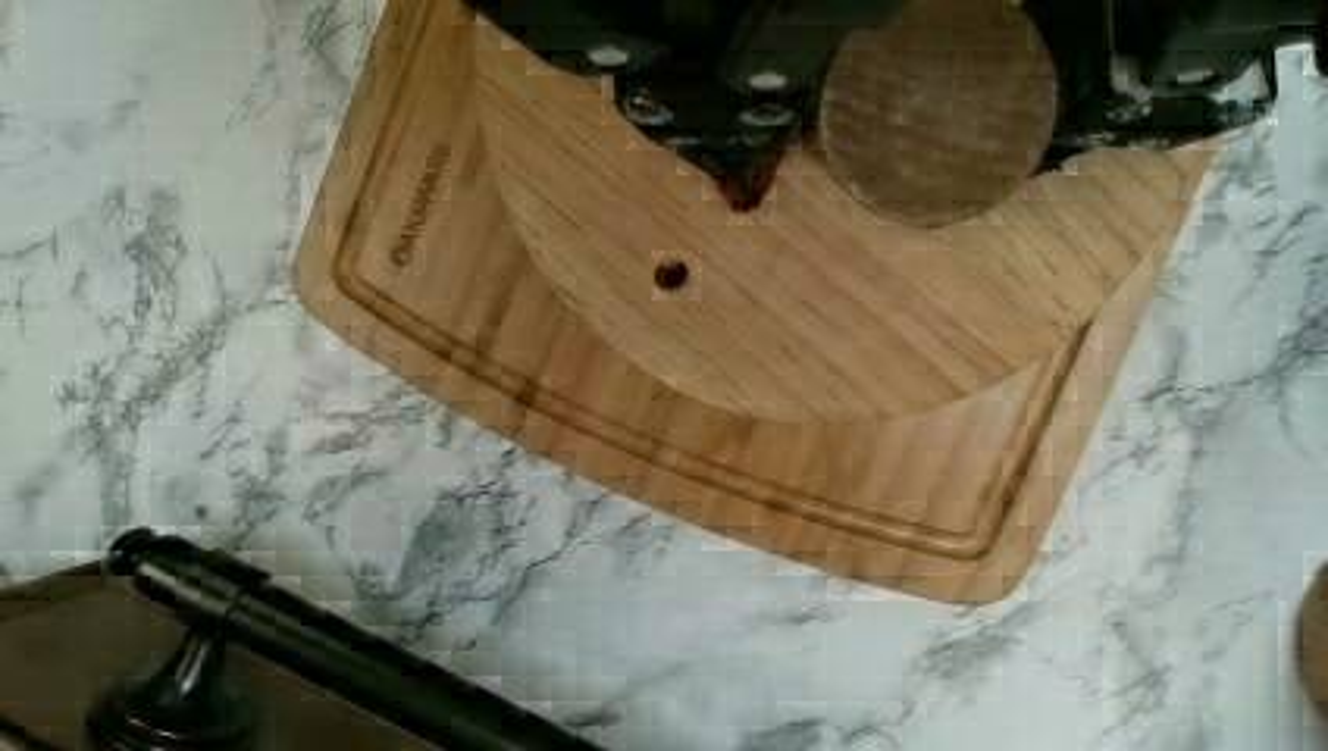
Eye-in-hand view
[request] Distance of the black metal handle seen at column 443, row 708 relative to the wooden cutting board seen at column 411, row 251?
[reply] 0.167 meters
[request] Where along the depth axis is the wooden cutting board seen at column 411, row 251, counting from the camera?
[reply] 0.367 meters
